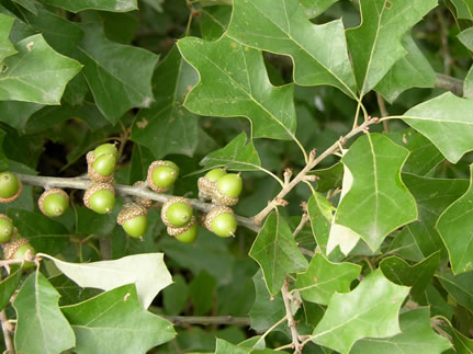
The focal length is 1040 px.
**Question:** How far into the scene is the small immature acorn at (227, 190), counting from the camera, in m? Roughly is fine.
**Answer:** 0.35 m, roughly.

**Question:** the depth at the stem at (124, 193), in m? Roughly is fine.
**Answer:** The camera is 0.36 m from the stem at (124, 193).

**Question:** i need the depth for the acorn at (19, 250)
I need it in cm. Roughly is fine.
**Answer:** That's 35 cm.

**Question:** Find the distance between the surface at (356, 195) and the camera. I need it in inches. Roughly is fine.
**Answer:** Estimated at 12 in.

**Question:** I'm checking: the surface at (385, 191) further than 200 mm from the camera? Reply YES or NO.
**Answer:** YES

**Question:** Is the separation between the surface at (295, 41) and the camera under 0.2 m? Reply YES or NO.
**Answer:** NO

